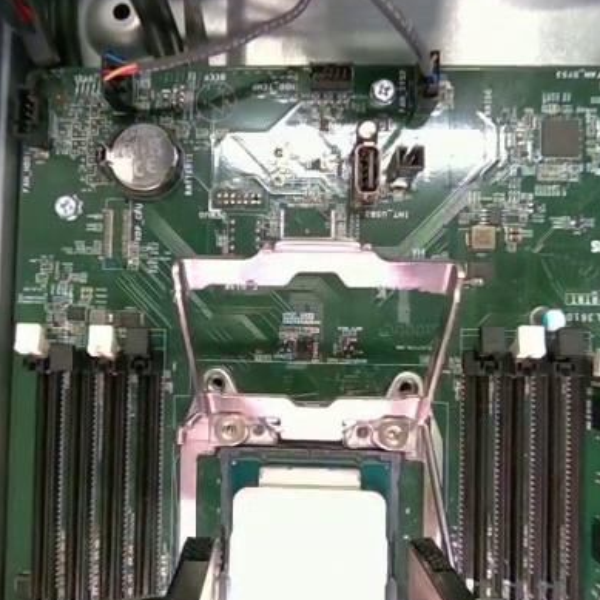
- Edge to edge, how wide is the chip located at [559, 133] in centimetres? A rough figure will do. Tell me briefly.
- Somewhere near 1 centimeter.
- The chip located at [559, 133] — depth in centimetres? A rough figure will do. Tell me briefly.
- Looks like 18 centimeters.
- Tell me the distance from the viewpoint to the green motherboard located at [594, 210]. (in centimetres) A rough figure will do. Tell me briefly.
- Approximately 18 centimeters.
